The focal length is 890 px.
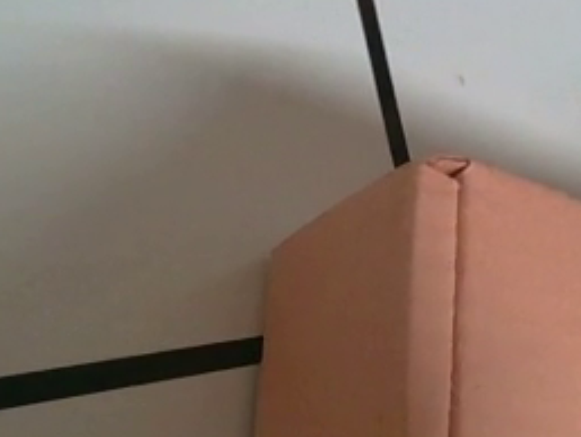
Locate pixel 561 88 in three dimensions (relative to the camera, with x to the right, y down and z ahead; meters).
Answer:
(0.056, -0.027, 0.182)

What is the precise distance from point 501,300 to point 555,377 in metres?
0.011

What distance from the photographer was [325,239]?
11.5 centimetres

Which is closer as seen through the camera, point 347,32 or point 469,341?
point 469,341

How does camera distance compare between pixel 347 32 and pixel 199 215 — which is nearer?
pixel 199 215

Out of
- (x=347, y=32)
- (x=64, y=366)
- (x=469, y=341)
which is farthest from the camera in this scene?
(x=347, y=32)

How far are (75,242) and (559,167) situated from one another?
0.320 feet

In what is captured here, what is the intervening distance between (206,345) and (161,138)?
0.031 meters

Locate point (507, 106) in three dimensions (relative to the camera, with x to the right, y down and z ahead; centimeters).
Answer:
(4.2, -2.2, 17.2)

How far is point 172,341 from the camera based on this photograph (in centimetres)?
12.6

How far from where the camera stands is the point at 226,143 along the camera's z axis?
0.139m

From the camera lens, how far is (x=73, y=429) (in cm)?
11.6

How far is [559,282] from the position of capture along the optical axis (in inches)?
4.08

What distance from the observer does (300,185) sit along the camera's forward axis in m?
0.144

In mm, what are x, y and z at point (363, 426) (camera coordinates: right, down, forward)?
(8, 23, 95)

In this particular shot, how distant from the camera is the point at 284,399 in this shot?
0.115 m

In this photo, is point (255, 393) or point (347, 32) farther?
point (347, 32)

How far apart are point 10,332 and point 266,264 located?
0.038 m

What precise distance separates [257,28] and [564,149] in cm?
6.8

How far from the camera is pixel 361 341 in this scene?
100mm

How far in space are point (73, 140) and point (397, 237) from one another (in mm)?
52

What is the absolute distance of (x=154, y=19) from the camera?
0.458 ft

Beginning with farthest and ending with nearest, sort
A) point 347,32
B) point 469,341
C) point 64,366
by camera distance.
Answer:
point 347,32
point 64,366
point 469,341
